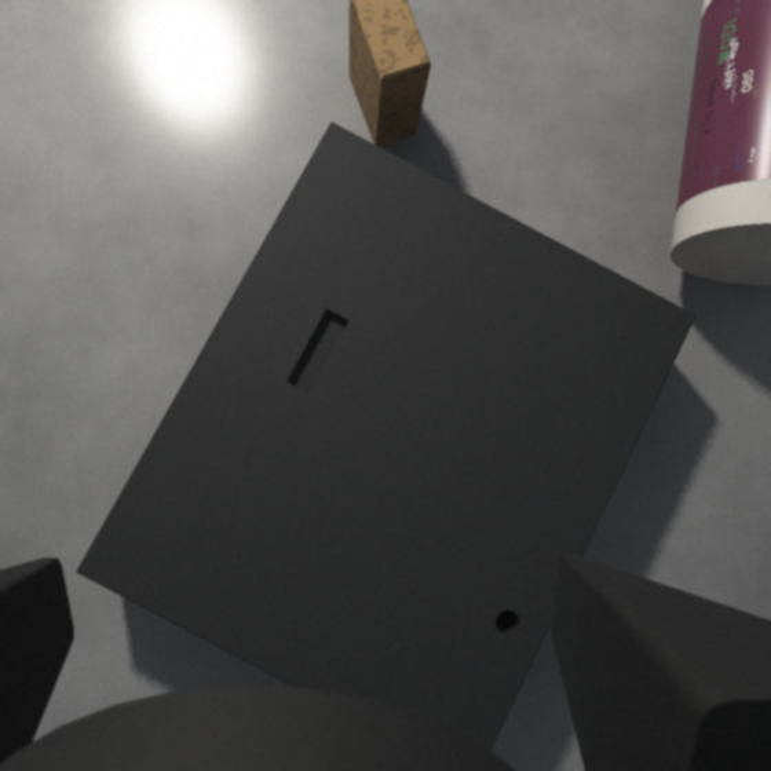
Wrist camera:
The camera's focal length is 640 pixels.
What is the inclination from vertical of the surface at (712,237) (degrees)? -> Approx. 0 deg.
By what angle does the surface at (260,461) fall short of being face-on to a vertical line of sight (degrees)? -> Approx. 0 deg.
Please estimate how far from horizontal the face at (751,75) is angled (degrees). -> Approx. 52 deg.
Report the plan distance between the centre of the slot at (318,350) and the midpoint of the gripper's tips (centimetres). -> Approx. 5.8cm.
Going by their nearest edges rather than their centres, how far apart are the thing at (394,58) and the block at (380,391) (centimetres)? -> Approx. 1.4cm.
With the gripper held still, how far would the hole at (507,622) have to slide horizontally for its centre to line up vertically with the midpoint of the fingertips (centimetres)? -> Approx. 6.7cm.
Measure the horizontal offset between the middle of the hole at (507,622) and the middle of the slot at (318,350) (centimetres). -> Approx. 11.0cm.
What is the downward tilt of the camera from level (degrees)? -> Approx. 84 deg.
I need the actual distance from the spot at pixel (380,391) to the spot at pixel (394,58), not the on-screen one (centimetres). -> Approx. 11.0cm.
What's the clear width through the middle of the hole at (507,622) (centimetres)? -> Approx. 0.8cm.
